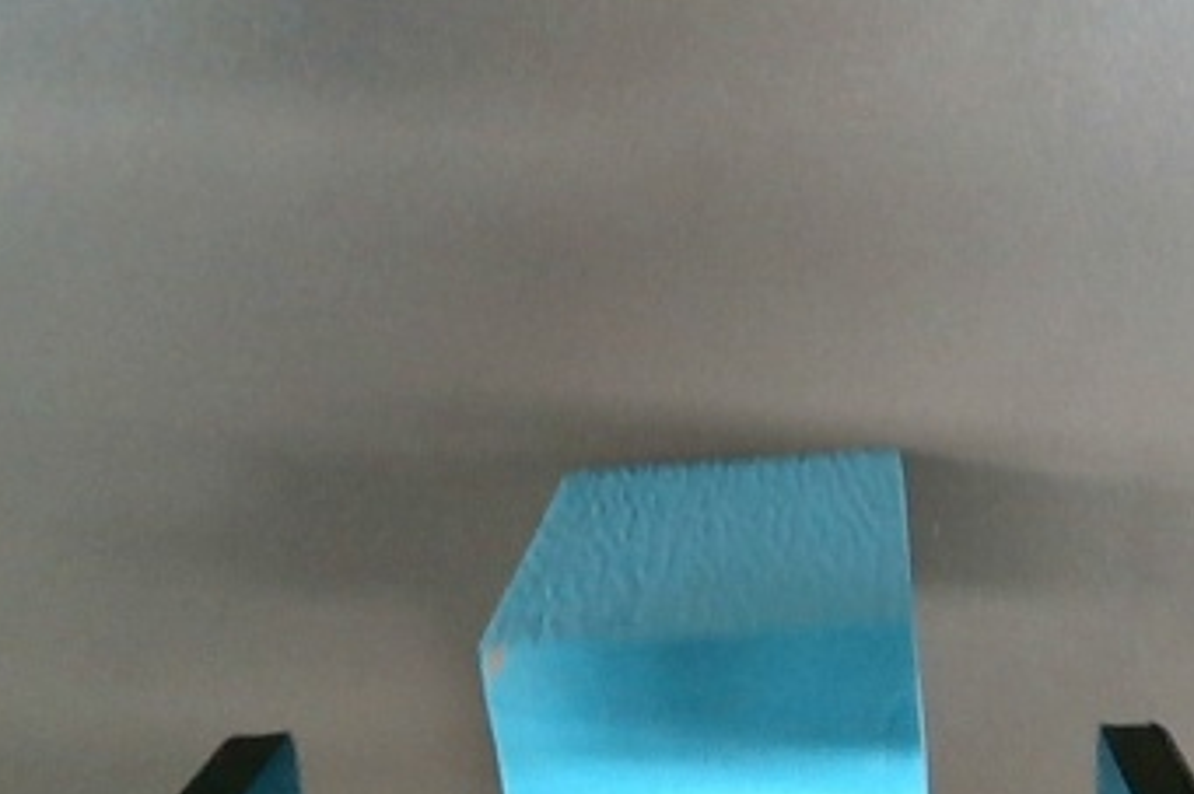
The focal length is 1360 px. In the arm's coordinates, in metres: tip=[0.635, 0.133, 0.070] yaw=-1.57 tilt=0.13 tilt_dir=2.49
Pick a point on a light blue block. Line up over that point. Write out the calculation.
Light blue block: at (716, 774)
Going straight down, the gripper lands at: (713, 704)
Offset right in the image ~ 0.000 m
Offset up in the image ~ -0.009 m
Image right, in the arm's axes = (cos(yaw), sin(yaw)) = (cos(-1.57), sin(-1.57)) = (0.001, -1.000)
Image up, in the arm's axes = (-sin(yaw), cos(yaw)) = (1.000, 0.001)
Move = offset right * image right + offset up * image up = 0.000 * (0.001, -1.000) + (-0.009) * (1.000, 0.001) = (-0.009, 0.000) m
Goal = tip + move = (0.635, 0.133) + (-0.009, 0.000) = (0.626, 0.133) m
Length of the move = sqrt((-0.009)**2 + 0.000**2) = 0.009 m
Lined up before the move (within 0.02 m)? 0.009 < 0.02, so yes
